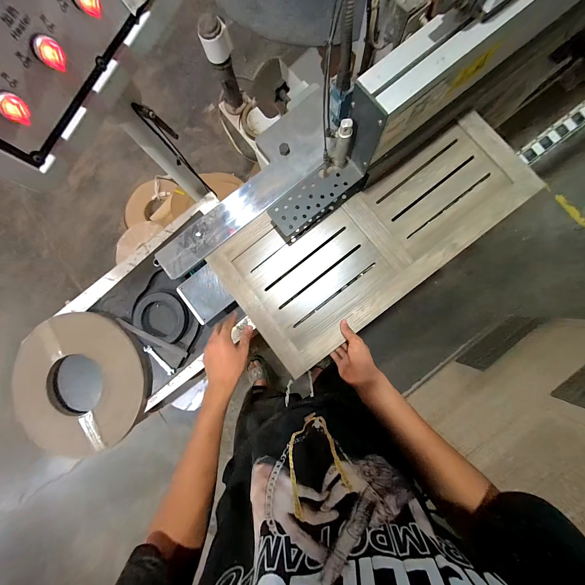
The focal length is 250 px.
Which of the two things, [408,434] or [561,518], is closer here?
[561,518]

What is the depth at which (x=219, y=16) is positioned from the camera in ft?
2.399

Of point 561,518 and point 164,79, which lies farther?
point 164,79

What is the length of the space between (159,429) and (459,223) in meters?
1.793

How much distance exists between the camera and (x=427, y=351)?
5.339ft

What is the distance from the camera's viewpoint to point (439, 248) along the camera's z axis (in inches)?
23.77

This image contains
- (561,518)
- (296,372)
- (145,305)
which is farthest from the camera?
(145,305)

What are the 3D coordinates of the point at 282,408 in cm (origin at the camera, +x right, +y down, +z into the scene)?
(-2.5, 29.6, 62.7)

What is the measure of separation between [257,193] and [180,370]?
534 mm

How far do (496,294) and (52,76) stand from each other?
1.773 metres

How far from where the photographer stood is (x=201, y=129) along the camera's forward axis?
5.426 ft

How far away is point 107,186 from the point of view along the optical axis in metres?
1.736

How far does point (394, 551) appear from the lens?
216mm

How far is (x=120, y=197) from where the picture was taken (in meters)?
1.806

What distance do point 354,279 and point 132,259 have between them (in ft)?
2.145

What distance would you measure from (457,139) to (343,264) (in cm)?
43.6

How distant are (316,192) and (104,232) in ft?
6.509

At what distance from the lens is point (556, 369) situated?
81.5cm

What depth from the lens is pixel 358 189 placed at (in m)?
0.621

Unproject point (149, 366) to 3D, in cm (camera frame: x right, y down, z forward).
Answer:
(-41.2, 21.2, 70.9)

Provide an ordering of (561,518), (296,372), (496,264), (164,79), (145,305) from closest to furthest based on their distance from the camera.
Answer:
(561,518) → (296,372) → (145,305) → (496,264) → (164,79)

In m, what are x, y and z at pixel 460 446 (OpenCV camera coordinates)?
(0.609, 0.558, 0.891)

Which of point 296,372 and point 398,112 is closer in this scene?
point 398,112
